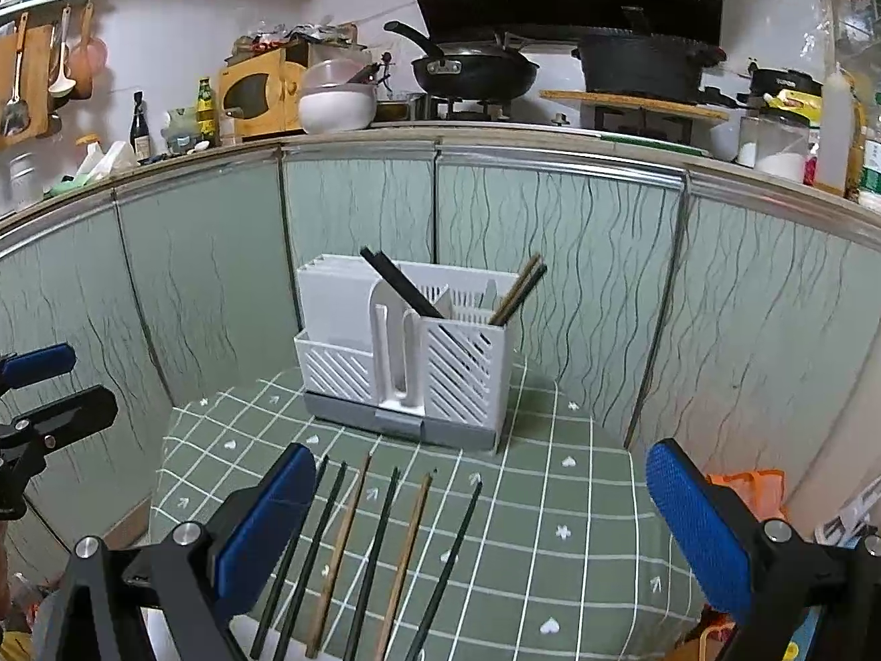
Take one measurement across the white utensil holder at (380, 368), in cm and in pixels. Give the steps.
Physical size ≈ 18.8 cm
Opposite edges: (392, 433), (410, 262)
Apparent size = sqrt((410 - 392)^2 + (433 - 262)^2) = 172 px
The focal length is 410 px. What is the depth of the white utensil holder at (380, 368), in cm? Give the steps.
Depth = focal length * physical size / apparent size = 410 * 18.8 / 172 = 44.8 cm
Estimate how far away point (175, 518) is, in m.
0.312
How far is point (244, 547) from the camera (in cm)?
6.7
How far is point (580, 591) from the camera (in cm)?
29.7
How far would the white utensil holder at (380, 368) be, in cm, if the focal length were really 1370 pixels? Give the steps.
Depth = focal length * physical size / apparent size = 1370 * 18.8 / 172 = 149.7 cm
